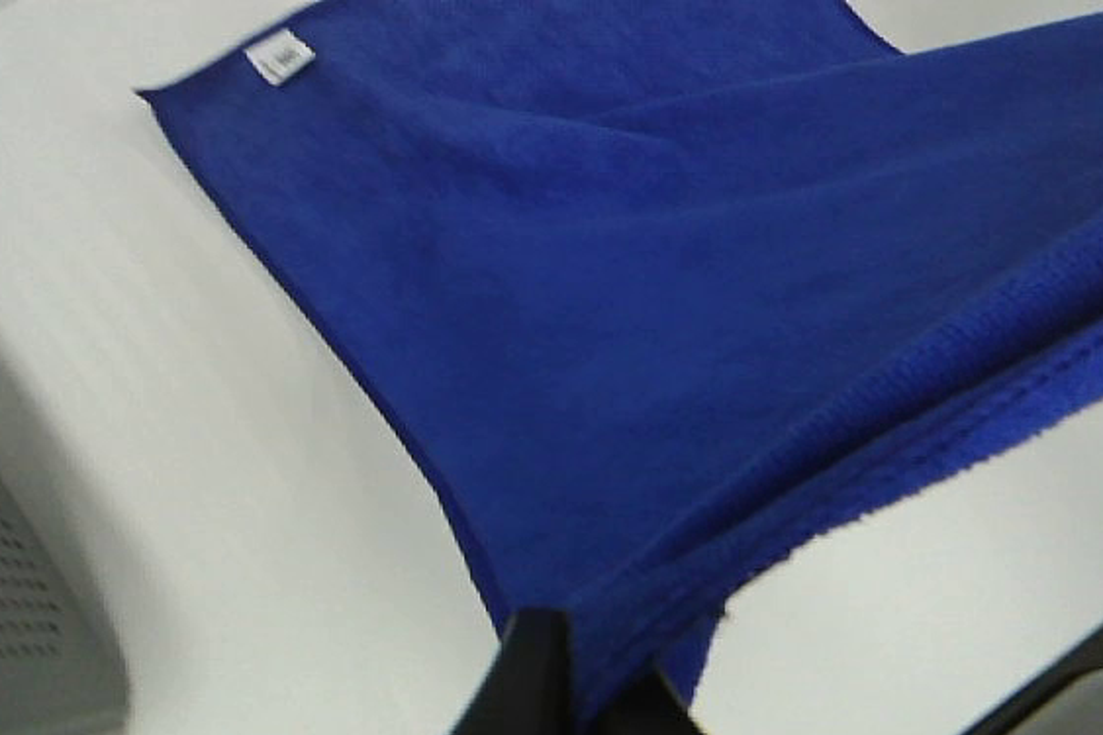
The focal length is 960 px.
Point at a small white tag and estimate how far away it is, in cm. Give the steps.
Pixel: (283, 63)
Opposite edges: (258, 70), (299, 40)
Span in the image = sqrt((299 - 258)**2 + (70 - 40)**2) = 51 px
True span ~ 2.6 cm
Depth = focal length * true span / span in the image = 960 * 2.6 / 51 = 48.9 cm
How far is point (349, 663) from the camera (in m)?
0.44
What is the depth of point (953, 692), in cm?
42.7
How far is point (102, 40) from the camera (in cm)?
49.9
